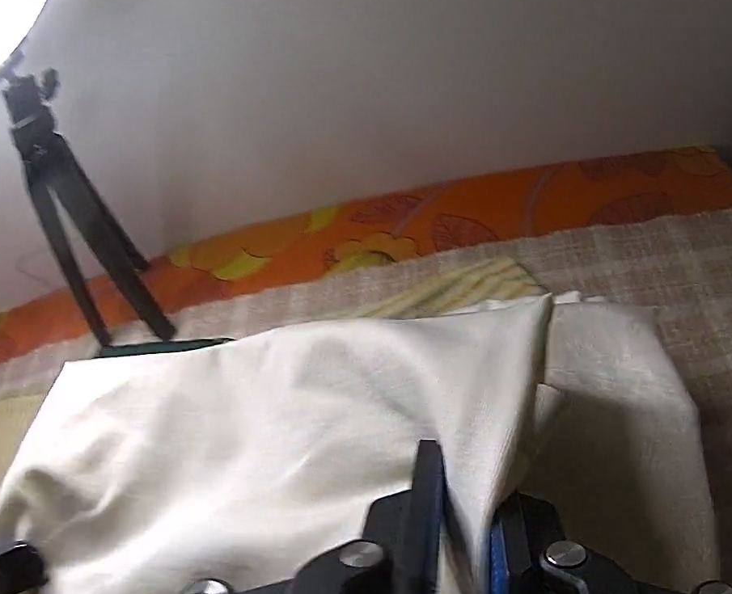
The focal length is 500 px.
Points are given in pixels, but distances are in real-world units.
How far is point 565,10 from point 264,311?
0.299 m

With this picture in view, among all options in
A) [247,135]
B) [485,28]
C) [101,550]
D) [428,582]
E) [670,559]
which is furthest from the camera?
[247,135]

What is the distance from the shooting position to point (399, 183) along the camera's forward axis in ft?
1.314

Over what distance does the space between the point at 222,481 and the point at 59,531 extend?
0.266ft

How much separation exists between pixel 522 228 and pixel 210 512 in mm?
274

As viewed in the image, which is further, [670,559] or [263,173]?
[263,173]

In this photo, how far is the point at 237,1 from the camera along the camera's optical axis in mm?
290

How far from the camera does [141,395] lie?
7.23 inches

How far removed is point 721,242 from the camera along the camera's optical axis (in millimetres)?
263

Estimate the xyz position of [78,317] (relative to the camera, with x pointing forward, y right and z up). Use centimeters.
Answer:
(42.9, -28.5, -1.4)

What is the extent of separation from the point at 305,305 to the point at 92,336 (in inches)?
8.01

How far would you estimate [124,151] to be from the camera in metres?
0.370

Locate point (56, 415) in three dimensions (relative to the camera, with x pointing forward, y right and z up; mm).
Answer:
(189, -142, -49)

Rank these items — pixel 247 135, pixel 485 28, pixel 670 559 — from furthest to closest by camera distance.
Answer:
pixel 247 135
pixel 485 28
pixel 670 559

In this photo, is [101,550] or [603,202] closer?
[101,550]

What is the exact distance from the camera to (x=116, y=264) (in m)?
0.332

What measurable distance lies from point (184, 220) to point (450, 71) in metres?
0.256

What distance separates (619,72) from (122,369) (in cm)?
37.8

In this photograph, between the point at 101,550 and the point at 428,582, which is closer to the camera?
the point at 428,582

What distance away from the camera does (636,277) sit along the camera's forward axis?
267 mm

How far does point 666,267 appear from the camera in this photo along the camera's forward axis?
0.870 feet

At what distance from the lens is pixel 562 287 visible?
0.278 m

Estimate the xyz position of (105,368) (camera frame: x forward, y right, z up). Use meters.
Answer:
(0.204, -0.121, -0.030)
